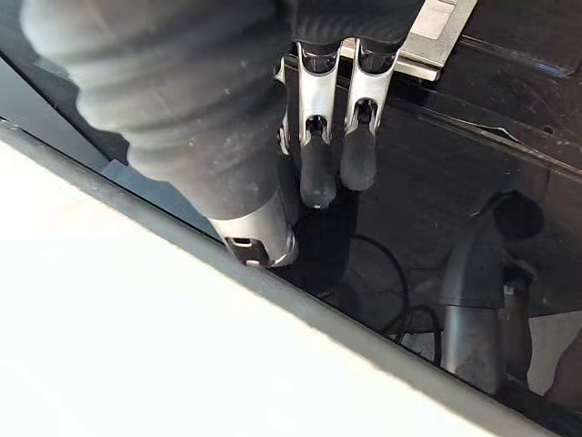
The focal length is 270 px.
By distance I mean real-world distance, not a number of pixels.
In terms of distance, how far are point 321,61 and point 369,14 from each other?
5.5cm

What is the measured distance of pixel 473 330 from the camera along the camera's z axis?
0.364 ft

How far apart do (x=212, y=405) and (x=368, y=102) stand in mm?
134

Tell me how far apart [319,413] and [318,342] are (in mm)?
17

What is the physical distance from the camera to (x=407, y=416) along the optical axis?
6.9cm

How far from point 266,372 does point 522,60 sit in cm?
22.5

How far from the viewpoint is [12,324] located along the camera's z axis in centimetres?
9.0

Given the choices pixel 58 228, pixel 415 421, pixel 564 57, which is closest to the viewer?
pixel 415 421

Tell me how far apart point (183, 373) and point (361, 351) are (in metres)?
0.050

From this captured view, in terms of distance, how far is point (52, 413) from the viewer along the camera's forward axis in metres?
0.075

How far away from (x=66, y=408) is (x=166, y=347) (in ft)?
0.101

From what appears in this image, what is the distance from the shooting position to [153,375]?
0.077 meters

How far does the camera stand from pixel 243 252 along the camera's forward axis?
8.4 cm

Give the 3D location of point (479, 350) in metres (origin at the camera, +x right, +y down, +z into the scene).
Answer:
(0.077, 0.048, 0.108)

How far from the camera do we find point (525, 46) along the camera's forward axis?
0.167 meters

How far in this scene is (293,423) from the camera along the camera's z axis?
0.071m

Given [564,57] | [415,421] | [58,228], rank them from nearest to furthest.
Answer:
[415,421] → [58,228] → [564,57]

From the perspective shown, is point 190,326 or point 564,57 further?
point 564,57

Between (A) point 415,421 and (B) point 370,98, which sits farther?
(B) point 370,98

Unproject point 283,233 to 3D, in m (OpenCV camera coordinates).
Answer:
(0.000, 0.001, 0.085)

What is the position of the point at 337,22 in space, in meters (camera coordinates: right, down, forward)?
(0.013, -0.051, 0.068)

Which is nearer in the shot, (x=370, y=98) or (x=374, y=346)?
(x=374, y=346)

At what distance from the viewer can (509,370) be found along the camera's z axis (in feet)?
0.341
